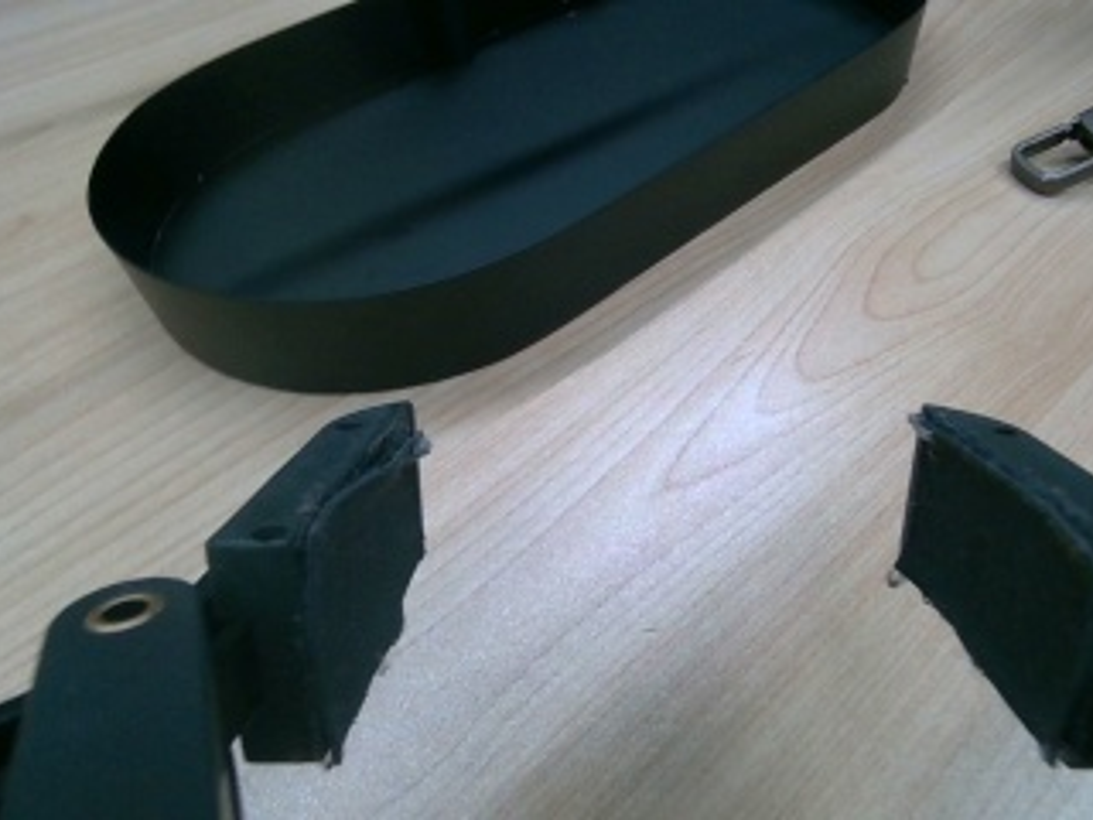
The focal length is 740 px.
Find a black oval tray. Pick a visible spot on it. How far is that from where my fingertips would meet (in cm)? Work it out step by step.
Where the fingertips would meet: at (657, 459), depth ~ 11.4 cm
Black oval tray: at (555, 292), depth ~ 18.6 cm
Forward = object depth - fingertip depth = 18.6 - 11.4 = 7.2 cm
Right of the fingertips ~ -2.0 cm
Down from the fingertips ~ -3.7 cm
Straight-line distance = sqrt(forward**2 + right**2 + down**2) = sqrt(7.2**2 + (-2.0)**2 + (-3.7)**2) = 8.3 cm
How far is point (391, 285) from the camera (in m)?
0.209
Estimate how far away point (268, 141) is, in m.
0.259
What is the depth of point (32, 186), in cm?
25.8
